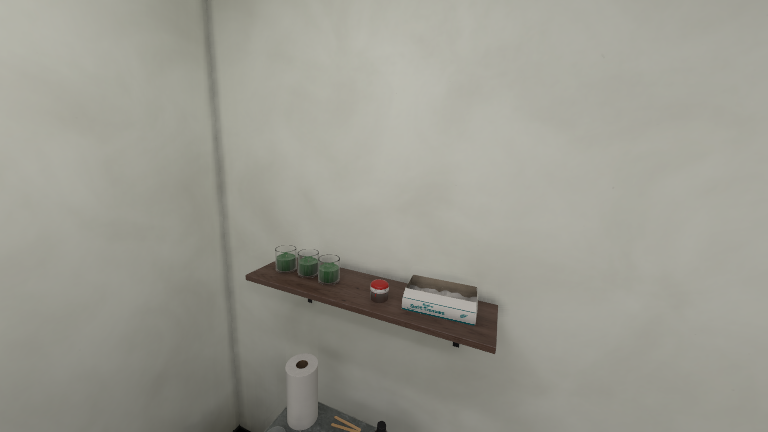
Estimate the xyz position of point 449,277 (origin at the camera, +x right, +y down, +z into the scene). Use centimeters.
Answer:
(23.7, 22.2, 103.6)

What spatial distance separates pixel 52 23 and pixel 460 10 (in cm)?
117.6

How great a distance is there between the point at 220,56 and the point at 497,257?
138.4 cm

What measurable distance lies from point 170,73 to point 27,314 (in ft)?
3.01

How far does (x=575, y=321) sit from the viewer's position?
906 millimetres

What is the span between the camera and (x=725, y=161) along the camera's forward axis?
2.306ft

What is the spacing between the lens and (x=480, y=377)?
1.07 m

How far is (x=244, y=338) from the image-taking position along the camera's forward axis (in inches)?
61.18

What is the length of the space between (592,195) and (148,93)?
5.041 ft

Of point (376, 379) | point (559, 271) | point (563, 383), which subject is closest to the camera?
point (559, 271)

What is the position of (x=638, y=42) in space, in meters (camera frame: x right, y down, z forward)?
(0.639, -0.435, 0.719)

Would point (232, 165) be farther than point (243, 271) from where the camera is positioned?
No

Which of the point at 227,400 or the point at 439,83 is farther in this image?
the point at 227,400

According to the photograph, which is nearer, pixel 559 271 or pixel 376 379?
pixel 559 271

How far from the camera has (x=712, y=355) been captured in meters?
0.79

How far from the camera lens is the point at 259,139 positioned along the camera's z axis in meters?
1.24

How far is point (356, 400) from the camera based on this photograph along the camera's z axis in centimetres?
133.2

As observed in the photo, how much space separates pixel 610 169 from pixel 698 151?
0.593 ft

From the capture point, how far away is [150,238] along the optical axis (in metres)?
1.14

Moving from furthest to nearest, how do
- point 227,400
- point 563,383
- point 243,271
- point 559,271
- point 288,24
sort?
point 227,400, point 243,271, point 288,24, point 563,383, point 559,271

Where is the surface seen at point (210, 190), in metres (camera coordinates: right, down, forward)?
(-0.812, -0.119, 1.341)

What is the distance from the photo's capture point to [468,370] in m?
1.08

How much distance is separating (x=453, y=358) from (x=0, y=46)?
1637 mm
